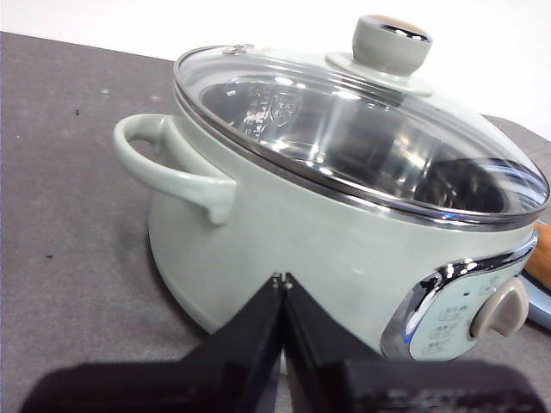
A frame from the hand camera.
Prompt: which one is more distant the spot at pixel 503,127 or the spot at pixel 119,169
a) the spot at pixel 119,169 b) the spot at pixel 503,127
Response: b

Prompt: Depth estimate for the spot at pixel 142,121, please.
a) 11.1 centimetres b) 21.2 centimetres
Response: b

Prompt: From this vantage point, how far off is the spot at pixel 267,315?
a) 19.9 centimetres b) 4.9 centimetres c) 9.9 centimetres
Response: c

